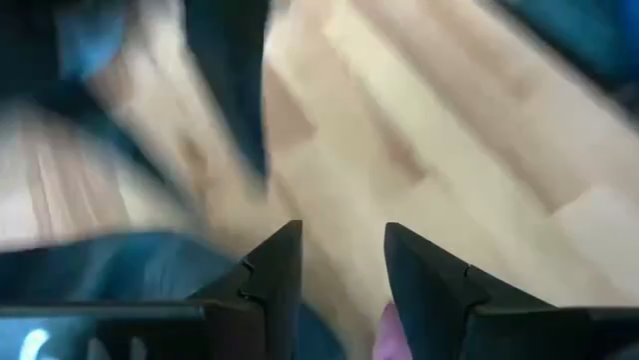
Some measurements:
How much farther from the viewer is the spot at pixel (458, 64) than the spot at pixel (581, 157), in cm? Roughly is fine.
The distance from the camera to the spot at pixel (458, 64) exceeds that to the spot at pixel (581, 157) by 4 centimeters.
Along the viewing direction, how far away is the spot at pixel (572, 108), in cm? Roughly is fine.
The depth at the spot at pixel (572, 108) is 23 centimeters.
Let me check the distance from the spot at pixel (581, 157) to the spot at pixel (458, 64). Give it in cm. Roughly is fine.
The straight-line distance between the spot at pixel (581, 157) and the spot at pixel (458, 64) is 11 centimeters.
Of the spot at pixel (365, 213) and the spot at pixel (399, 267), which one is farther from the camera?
Ranking the spot at pixel (399, 267) and the spot at pixel (365, 213) by depth, the farther comes out as the spot at pixel (365, 213).
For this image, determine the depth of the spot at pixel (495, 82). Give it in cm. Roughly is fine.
Relative to the camera, the spot at pixel (495, 82) sits at a depth of 24 centimeters.
